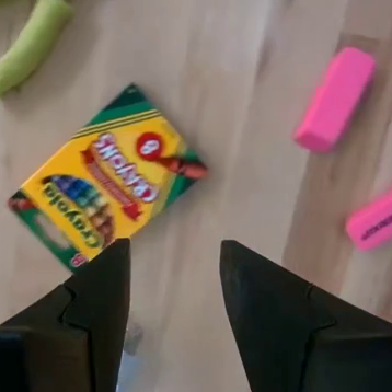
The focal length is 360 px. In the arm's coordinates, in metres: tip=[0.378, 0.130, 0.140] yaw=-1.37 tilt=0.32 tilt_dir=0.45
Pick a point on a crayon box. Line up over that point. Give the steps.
Crayon box: pixel (110, 189)
Where the gripper would land: (176, 221)
Gap right in the image ≈ -0.042 m
Gap up in the image ≈ 0.021 m
Image right, in the arm's axes = (cos(yaw), sin(yaw)) = (cos(-1.37), sin(-1.37)) = (0.199, -0.980)
Image up, in the arm's axes = (-sin(yaw), cos(yaw)) = (0.980, 0.199)
Move = gap right × image right + gap up × image up = -0.042 × (0.199, -0.980) + 0.021 × (0.980, 0.199) = (0.012, 0.045) m
New position = tip + move = (0.378, 0.130) + (0.012, 0.045) = (0.390, 0.175) m
Length of the move = √(0.012² + 0.045²) = 0.047 m
Lined up already (within 0.02 m)? 0.047 ≥ 0.02, so no
